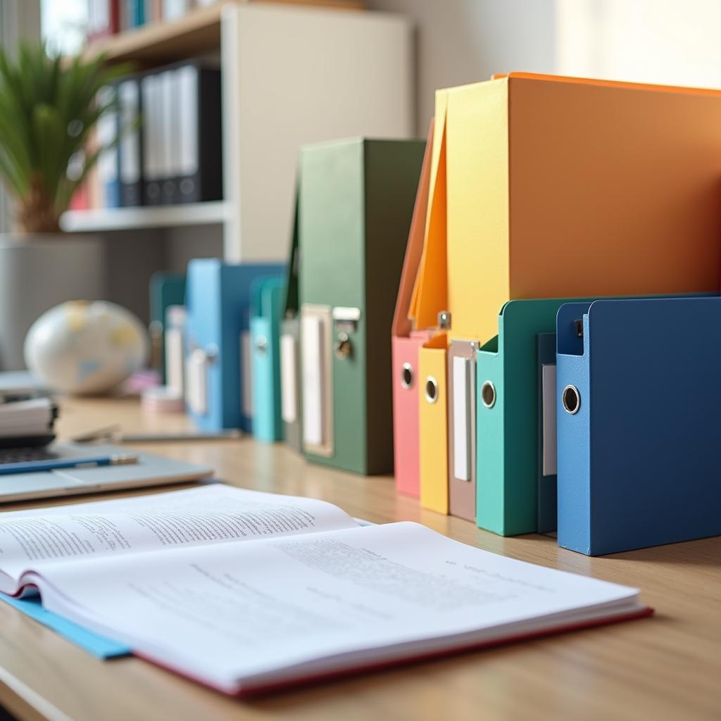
How do the green magazine file located at 350,294 and pixel 398,599 compare, which is closer to the camera? Tell me briefly. Pixel 398,599.
How far back from the lens is pixel 532,163? Answer in a sentence. Pixel 532,163 sits about 115.9 cm away.
How far away does pixel 711,434 sit from the point where this was shot? Tell me briefly. Close to 112.9 cm.
What's the z-distance of pixel 296,449 from the camera? Tell me briefly. 148.7 cm, roughly.
What is the Euclidean distance between pixel 398,599 and the green magazine file located at 350,294? Tell me briefly. About 45.0 cm apart.
Give the 3D distance separating pixel 711,434 and pixel 532,163. Answer in a sentence. The distance is about 23.1 cm.
